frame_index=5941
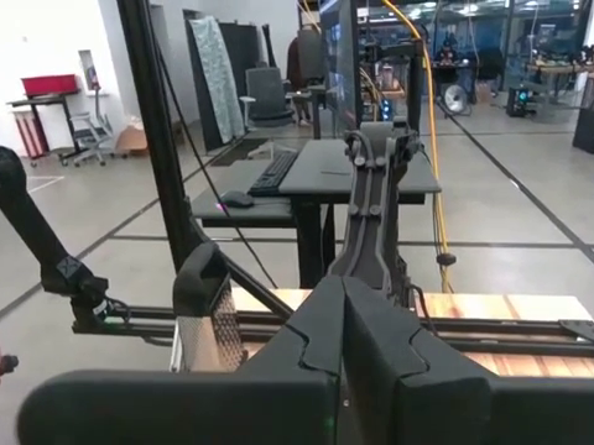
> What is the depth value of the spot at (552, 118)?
20.3 ft
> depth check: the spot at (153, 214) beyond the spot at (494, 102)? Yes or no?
no
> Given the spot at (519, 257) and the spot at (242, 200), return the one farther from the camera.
the spot at (519, 257)
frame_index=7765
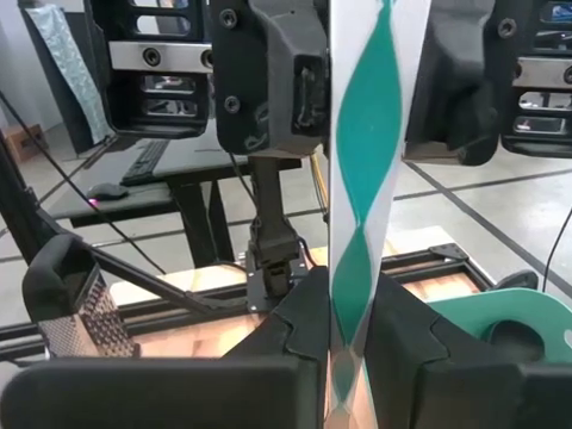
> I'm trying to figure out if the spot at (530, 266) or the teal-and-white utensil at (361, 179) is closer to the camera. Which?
the teal-and-white utensil at (361, 179)
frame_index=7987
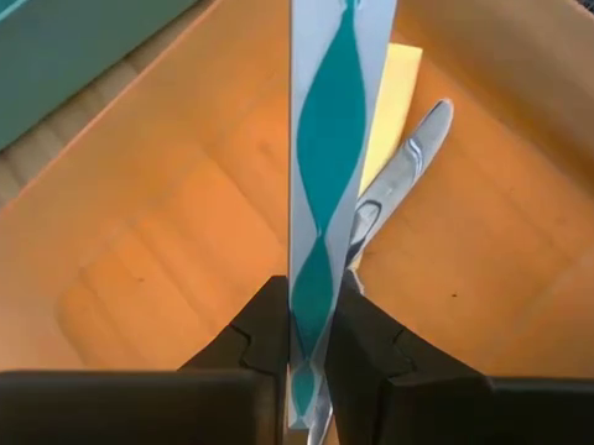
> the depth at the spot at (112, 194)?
0.6 ft
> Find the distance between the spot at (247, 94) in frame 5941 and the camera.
17.2 ft
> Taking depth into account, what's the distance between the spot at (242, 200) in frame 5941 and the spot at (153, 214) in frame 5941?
8.9 ft
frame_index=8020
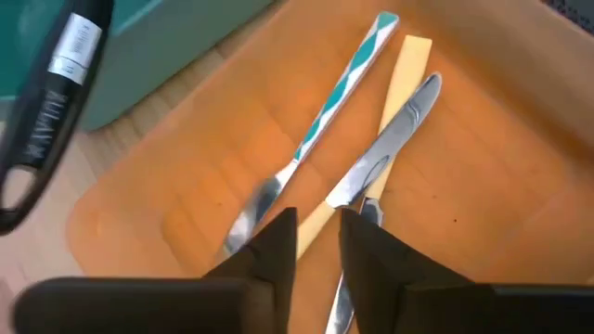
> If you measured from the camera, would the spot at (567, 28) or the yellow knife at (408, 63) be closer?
the spot at (567, 28)
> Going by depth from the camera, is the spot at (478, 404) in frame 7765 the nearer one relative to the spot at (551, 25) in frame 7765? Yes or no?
yes
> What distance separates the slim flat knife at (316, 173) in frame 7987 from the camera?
0.2 ft
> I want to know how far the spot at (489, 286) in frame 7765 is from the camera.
2.2 ft
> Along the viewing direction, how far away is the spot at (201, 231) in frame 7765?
3.9 ft
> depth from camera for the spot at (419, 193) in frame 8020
0.6 ft
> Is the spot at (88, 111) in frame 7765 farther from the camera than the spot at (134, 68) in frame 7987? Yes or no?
yes
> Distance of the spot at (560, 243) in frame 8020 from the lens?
0.6 ft
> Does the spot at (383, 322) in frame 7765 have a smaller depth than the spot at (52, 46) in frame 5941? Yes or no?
yes
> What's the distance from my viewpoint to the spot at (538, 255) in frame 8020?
0.6 ft
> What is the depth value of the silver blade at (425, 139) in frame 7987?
0.6 ft
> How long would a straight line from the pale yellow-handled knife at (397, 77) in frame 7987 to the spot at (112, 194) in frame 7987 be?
0.5 ft
